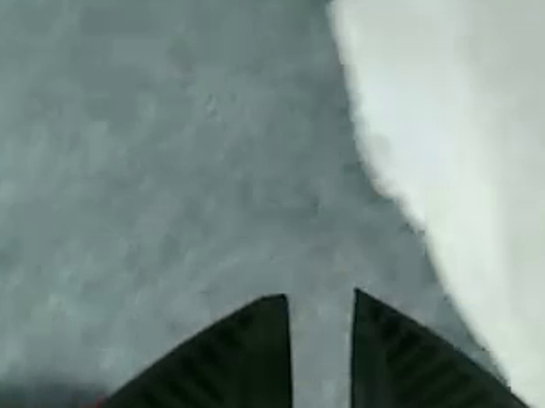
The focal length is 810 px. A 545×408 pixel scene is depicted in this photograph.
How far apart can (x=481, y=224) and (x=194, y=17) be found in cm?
9.3

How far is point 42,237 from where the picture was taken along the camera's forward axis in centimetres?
22.8

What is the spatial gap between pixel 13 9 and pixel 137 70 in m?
0.035

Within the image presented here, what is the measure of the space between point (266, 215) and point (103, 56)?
0.060 m

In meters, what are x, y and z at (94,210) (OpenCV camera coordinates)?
(-0.048, 0.002, 0.225)

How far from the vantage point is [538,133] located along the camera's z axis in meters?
0.205

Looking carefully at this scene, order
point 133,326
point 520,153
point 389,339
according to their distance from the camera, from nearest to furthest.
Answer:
point 389,339 < point 520,153 < point 133,326

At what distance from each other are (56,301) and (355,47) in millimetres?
109

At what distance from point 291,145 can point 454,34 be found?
0.051 m

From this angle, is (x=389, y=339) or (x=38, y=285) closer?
(x=389, y=339)

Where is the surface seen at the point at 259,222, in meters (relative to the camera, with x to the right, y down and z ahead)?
(-0.004, 0.005, 0.220)

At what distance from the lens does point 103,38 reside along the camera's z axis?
0.698 feet

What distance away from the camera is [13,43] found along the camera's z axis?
21.6cm

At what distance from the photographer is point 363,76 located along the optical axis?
207 millimetres

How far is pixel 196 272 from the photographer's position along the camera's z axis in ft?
0.740

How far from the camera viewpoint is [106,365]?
0.235 m

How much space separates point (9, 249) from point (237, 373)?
0.447ft

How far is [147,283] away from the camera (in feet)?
0.747

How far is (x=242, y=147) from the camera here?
21.5 cm

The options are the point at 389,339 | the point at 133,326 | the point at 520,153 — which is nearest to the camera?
the point at 389,339

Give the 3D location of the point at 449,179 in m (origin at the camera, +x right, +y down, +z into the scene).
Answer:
(0.047, -0.006, 0.210)

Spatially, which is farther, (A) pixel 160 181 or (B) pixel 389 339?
(A) pixel 160 181
